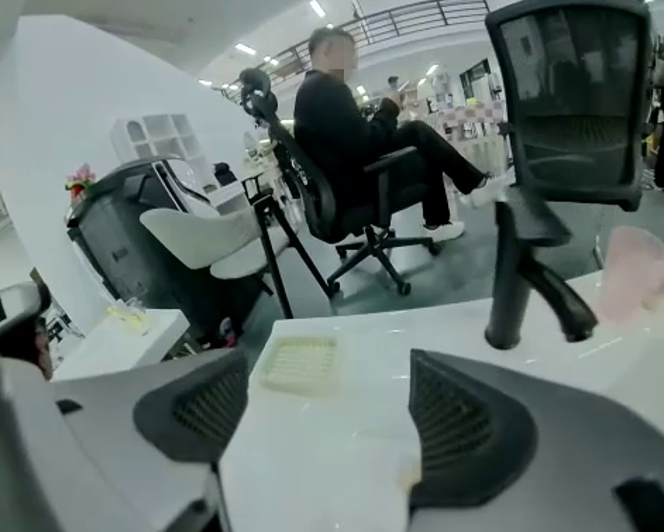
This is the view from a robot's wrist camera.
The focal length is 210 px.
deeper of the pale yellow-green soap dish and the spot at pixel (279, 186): the spot at pixel (279, 186)
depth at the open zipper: not in frame
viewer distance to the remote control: not in the image
